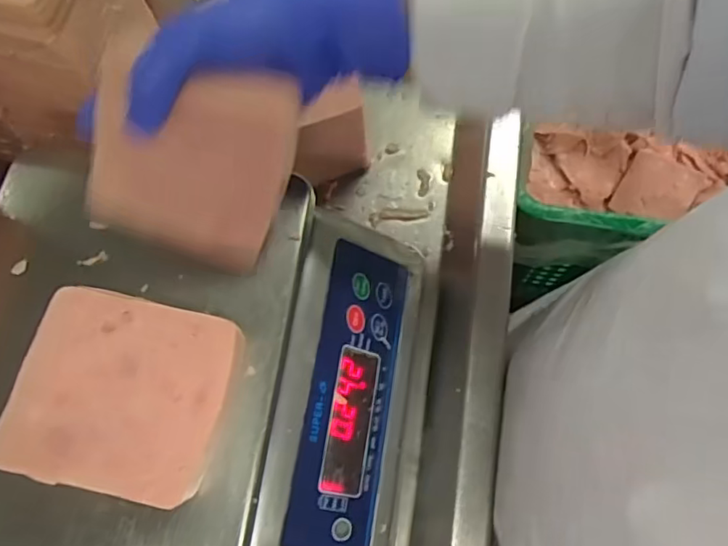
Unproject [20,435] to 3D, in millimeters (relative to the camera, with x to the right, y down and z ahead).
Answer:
(-154, 73, 260)

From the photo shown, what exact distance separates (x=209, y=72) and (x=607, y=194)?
2.233 feet

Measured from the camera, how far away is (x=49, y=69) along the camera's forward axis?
1.147ft

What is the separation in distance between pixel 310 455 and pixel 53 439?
135 millimetres

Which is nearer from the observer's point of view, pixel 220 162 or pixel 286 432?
pixel 220 162

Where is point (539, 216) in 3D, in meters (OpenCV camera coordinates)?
(0.168, -0.054, 0.554)

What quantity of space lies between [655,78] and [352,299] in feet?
0.681

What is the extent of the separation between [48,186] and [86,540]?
20.0 cm

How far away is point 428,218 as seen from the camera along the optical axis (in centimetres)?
47.7

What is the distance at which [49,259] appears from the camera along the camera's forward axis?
330 millimetres

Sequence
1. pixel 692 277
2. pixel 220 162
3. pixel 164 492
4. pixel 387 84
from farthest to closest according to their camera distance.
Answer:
1. pixel 387 84
2. pixel 220 162
3. pixel 164 492
4. pixel 692 277

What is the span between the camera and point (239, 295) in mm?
322

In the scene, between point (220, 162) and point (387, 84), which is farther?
point (387, 84)

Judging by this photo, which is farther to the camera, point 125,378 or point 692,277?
point 125,378

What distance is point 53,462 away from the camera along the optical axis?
0.257 metres

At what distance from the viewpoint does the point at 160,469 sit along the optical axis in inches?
10.26

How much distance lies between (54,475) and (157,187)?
0.467ft

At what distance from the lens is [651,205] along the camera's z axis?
0.788m

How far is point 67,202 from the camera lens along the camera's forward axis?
0.340 meters

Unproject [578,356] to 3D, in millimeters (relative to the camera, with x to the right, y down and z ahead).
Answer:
(114, 45, 308)

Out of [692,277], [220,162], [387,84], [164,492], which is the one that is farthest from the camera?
[387,84]

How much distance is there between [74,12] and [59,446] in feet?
0.787

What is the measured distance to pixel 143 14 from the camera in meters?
0.406
